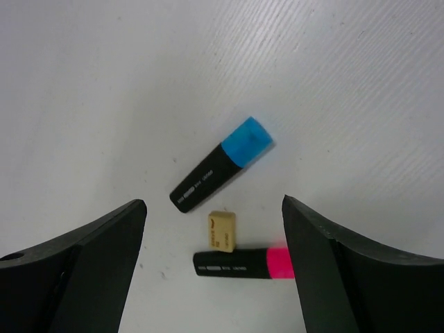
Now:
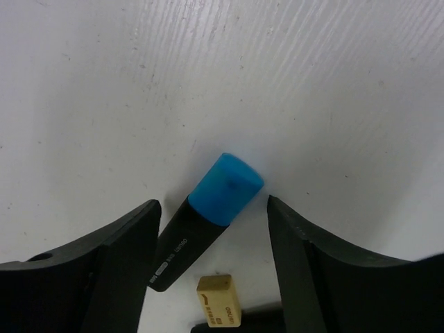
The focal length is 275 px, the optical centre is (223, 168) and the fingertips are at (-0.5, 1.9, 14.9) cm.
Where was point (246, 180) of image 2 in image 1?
[262, 136]
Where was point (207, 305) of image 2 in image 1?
[213, 229]
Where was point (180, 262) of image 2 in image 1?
[202, 191]
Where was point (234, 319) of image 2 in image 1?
[228, 245]
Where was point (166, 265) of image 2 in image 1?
[193, 189]
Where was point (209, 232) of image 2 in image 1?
[229, 169]
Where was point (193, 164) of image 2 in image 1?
[230, 123]
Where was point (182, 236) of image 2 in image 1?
[210, 168]
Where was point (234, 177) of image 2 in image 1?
[255, 132]
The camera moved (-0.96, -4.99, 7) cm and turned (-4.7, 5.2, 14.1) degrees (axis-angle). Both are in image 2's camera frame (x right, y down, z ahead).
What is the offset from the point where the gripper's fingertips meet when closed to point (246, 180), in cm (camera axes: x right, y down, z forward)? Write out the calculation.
In image 1: (262, 136)
Lens distortion: small
Corrected for the turn = (262, 136) rotated by (4.7, -5.2, -14.1) degrees = (226, 108)
Parallax in y = 108 - 180 = -72 px
Pixels from centre = 108 - 168 = -60 px
Depth = (focal length * move down - pixels from centre * move ahead) / parallax = (275 * (-4.99) - (-60) * 7) / (-72) = (-1372.25 - (-420)) / (-72) = -952.25 / (-72) = 13.2 cm
Right of the camera = (x - centre x) * depth / focal length = (246 - 223) * 13.2 / 275 = 1.1 cm
Down from the camera = (y - centre y) * depth / focal length = (180 - 168) * 13.2 / 275 = 0.6 cm
From the fingertips = (right, down, depth) - fingertips = (1.1, 0.6, 13.2) - (-0.5, 1.9, 14.9) = (1.6, -1.3, -1.7) cm
If I closed now, would that point be between the fingertips? no
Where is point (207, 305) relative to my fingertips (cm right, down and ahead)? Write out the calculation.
In image 1: (213, 229)
Lens distortion: small
Corrected for the turn = (213, 229) rotated by (4.7, -5.2, -14.1) degrees = (201, 210)
Parallax in y = 210 - 305 = -95 px
Pixels from centre = 210 - 168 = 42 px
Depth = (focal length * move down - pixels from centre * move ahead) / parallax = (275 * (-4.99) - 42 * 7) / (-95) = (-1372.25 - 294) / (-95) = -1666.25 / (-95) = 17.5 cm
Right of the camera = (x - centre x) * depth / focal length = (207 - 223) * 17.5 / 275 = -1.0 cm
Down from the camera = (y - centre y) * depth / focal length = (305 - 168) * 17.5 / 275 = 8.7 cm
From the fingertips = (right, down, depth) - fingertips = (-1.0, 8.7, 17.5) - (-0.5, 1.9, 14.9) = (-0.5, 6.8, 2.6) cm
If I closed now, would that point be between the fingertips? no
